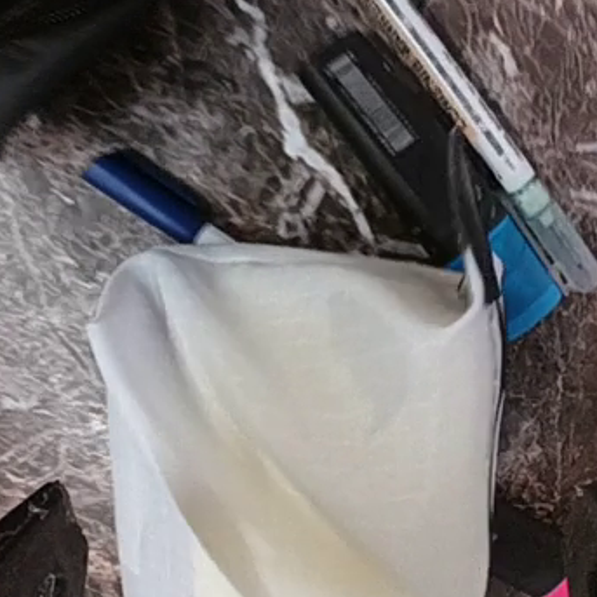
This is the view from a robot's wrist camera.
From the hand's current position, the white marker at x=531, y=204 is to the right.
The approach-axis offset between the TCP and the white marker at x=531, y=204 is 10.1 cm.
